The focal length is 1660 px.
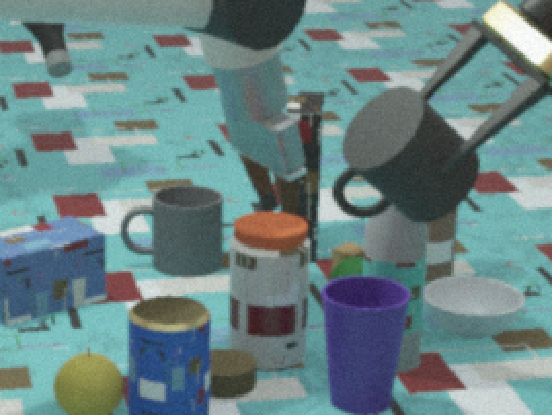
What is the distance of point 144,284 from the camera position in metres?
1.82

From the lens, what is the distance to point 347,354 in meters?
1.51

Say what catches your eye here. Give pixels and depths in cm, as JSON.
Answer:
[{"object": "cylinder", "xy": [232, 374], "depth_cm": 155.6}, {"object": "jar", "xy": [269, 288], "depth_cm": 158.4}, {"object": "cup", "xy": [364, 342], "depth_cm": 150.3}, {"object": "mug", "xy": [181, 231], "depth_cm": 182.3}]

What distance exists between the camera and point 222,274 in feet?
6.09

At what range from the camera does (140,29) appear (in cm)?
291.9

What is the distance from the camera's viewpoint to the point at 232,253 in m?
1.60

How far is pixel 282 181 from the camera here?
5.645 feet

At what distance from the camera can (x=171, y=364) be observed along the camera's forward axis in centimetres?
145.7

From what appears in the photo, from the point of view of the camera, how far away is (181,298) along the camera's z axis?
150.3cm
